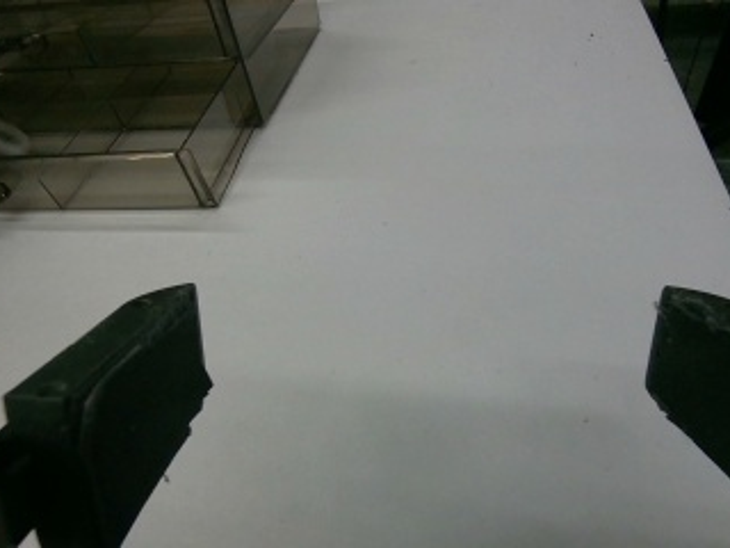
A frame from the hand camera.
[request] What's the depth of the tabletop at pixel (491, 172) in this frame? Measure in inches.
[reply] 8 inches.
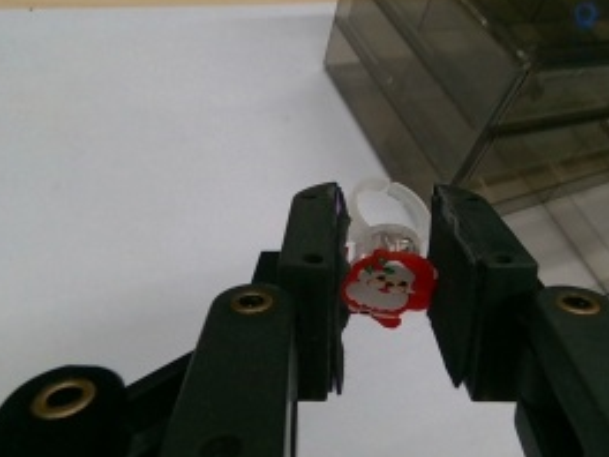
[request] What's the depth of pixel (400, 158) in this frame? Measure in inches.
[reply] 10 inches.
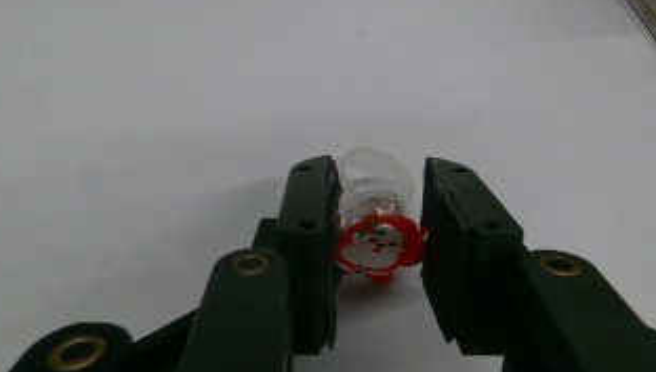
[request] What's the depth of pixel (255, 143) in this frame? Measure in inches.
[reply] 5 inches.
